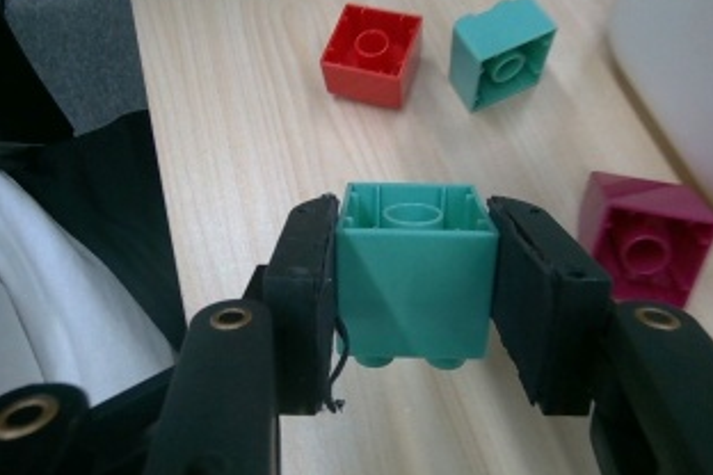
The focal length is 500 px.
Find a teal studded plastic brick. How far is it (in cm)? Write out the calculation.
Position in the image: (503, 37)
Endpoints: (451, 70), (553, 31)
Size in pixels = √((553 − 451)² + (70 − 31)²) = 109 px
Real size ≈ 3.8 cm
Distance = focal length × real size / size in pixels = 500 × 3.8 / 109 = 17.4 cm
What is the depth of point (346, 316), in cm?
9.3
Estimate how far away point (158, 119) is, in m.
0.211
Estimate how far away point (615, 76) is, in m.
0.199
